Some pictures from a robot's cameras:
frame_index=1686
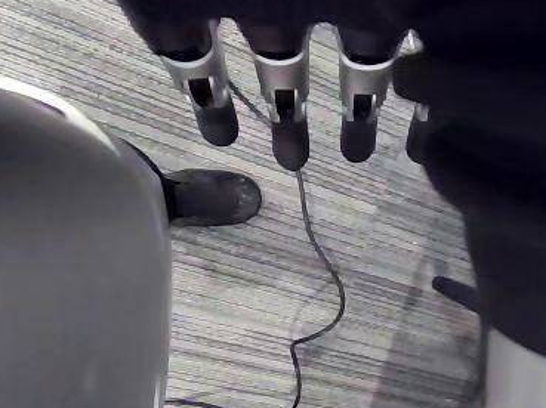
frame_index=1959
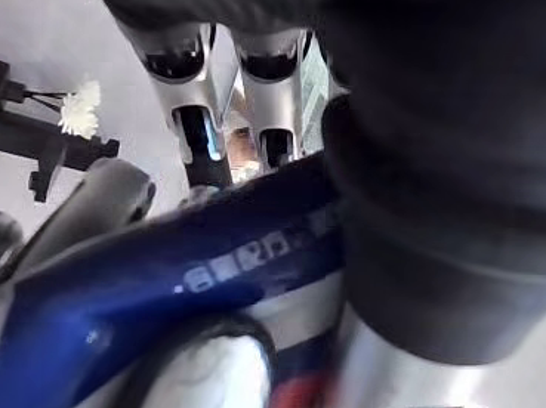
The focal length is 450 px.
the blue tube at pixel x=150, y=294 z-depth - 7 cm.
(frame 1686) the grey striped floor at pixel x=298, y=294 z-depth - 59 cm.
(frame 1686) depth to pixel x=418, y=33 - 7 cm.
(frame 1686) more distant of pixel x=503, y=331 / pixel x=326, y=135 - Pixel x=326, y=135.
